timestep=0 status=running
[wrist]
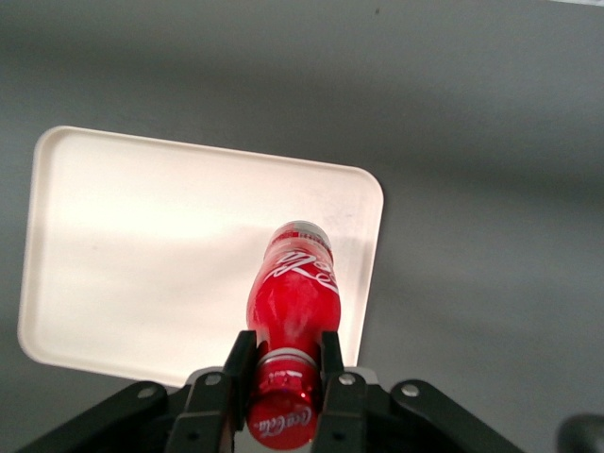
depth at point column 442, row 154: 378 millimetres
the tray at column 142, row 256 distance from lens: 394 millimetres
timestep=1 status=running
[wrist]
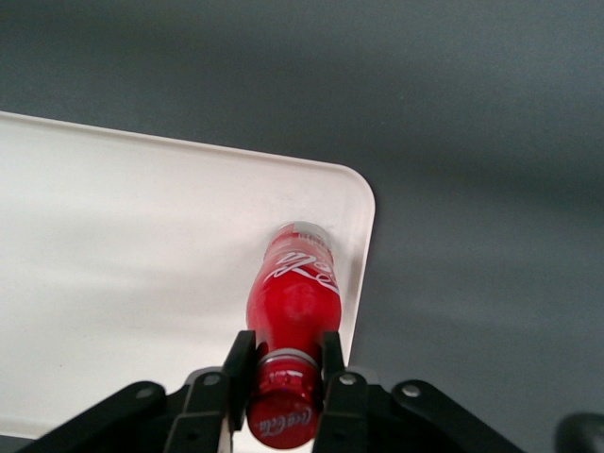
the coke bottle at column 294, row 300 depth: 153 millimetres
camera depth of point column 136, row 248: 299 millimetres
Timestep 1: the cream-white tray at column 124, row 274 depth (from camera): 300 millimetres
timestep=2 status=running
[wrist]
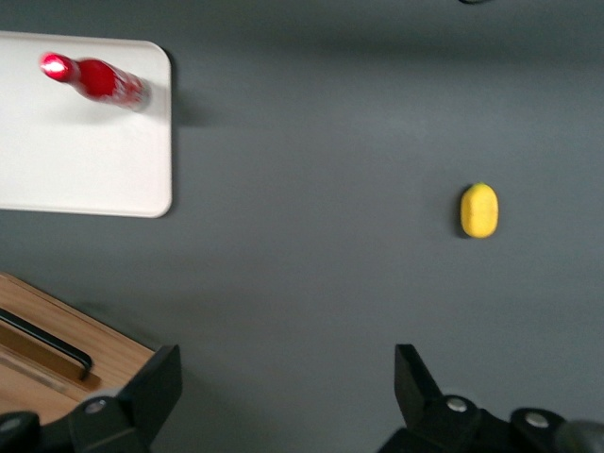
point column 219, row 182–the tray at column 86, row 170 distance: 212 millimetres
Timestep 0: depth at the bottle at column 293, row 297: 154 millimetres
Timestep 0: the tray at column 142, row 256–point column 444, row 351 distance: 343 millimetres
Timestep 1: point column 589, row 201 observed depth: 309 millimetres
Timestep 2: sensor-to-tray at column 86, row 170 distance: 575 millimetres
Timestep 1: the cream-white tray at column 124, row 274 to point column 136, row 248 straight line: 24 millimetres
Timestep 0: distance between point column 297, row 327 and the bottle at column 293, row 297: 15 millimetres
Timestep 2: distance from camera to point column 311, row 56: 551 millimetres
